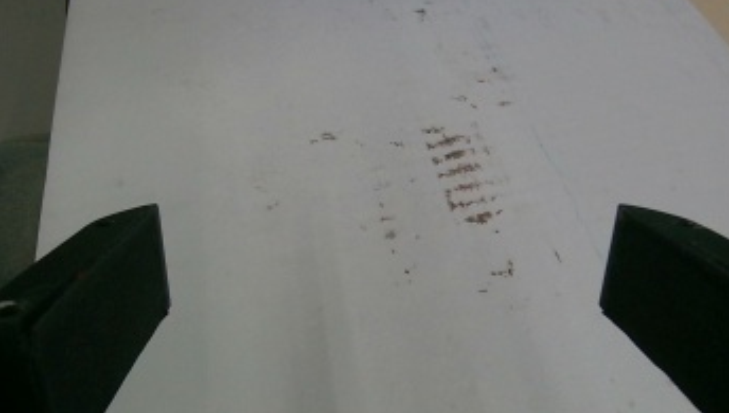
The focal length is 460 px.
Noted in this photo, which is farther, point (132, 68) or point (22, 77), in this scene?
point (22, 77)

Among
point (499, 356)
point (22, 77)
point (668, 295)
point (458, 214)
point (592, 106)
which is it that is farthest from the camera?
point (22, 77)

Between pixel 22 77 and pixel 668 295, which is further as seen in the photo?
pixel 22 77

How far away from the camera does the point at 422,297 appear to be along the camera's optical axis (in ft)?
0.79

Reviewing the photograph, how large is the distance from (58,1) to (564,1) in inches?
53.05

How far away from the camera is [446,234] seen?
26.1 cm

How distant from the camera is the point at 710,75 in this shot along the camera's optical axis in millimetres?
357

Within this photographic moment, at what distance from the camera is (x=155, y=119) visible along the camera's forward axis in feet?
0.90

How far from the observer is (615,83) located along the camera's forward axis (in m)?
0.34

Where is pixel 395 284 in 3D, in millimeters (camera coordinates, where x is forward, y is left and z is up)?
(242, -16, -41)

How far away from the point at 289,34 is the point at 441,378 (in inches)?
9.61

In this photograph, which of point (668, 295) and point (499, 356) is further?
point (499, 356)

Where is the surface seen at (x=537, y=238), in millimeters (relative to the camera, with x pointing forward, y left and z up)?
(267, -98, -18)

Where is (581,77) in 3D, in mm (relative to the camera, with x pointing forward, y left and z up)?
(337, -157, 94)

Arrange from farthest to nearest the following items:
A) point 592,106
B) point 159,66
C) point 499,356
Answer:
point 592,106 → point 159,66 → point 499,356

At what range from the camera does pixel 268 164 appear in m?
0.27

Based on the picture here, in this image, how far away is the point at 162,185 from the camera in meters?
0.25

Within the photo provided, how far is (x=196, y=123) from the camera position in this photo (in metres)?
0.28

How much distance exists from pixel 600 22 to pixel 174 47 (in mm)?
328

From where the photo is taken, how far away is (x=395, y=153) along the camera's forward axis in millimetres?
283

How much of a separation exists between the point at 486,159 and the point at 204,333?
191mm

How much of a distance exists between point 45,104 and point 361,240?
1.10 metres

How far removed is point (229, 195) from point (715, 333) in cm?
22.4
